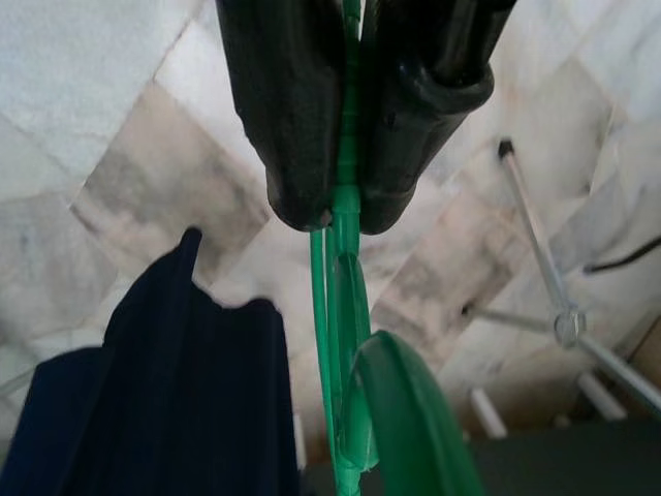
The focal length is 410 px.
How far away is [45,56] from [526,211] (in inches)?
33.00

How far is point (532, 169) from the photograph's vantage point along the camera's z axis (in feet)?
2.86

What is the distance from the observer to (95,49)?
0.62 m

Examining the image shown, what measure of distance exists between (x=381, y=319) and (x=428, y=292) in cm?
13.4

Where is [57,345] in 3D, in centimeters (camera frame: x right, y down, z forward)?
(-61.2, 20.7, 92.6)

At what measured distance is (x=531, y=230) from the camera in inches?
30.89

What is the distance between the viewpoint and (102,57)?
0.63 metres

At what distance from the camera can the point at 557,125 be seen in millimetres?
824

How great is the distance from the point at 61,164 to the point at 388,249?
64.1 centimetres

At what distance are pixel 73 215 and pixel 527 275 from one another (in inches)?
40.12

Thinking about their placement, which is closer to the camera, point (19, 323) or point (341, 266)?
point (341, 266)

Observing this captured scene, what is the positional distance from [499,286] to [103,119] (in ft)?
3.07

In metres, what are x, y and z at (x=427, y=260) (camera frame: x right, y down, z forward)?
(0.221, 0.018, 0.963)

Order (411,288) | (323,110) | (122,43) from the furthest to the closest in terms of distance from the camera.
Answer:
(411,288) → (122,43) → (323,110)

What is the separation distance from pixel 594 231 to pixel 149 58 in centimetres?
101.8

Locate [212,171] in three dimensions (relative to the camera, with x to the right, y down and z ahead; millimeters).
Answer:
(-215, -148, 754)

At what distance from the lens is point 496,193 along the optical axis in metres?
0.89

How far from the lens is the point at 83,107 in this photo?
2.166ft

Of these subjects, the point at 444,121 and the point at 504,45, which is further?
the point at 504,45

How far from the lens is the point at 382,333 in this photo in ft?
0.21

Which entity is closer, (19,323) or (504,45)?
(504,45)

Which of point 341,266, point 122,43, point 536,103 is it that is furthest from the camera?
point 536,103

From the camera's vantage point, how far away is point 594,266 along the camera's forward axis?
107.5cm
